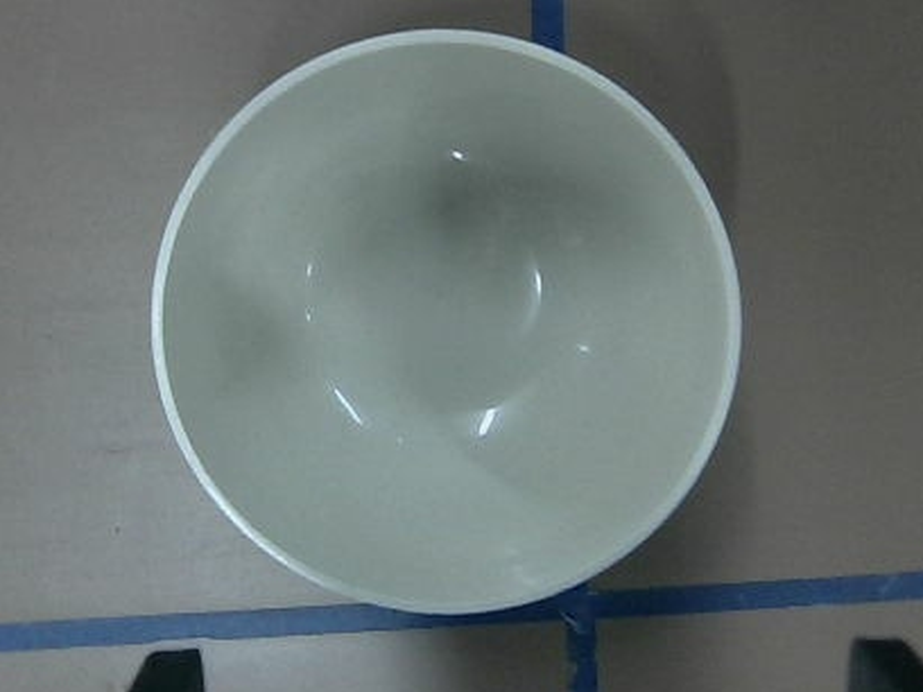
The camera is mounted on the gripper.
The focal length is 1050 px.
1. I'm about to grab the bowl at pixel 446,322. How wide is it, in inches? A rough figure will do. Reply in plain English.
The estimated width of the bowl at pixel 446,322 is 6 in.
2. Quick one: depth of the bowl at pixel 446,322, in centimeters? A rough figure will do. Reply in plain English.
The range from the camera to the bowl at pixel 446,322 is 34 cm.
